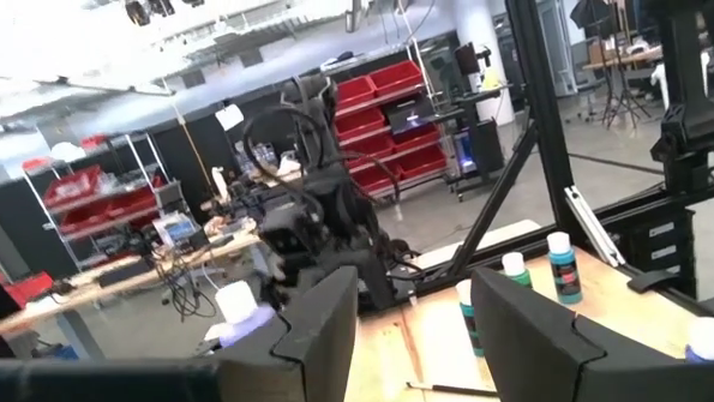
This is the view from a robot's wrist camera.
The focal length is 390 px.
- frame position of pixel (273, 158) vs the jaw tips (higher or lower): higher
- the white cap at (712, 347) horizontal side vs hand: right
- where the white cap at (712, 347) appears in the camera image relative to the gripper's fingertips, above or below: below
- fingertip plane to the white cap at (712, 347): 0.15 meters
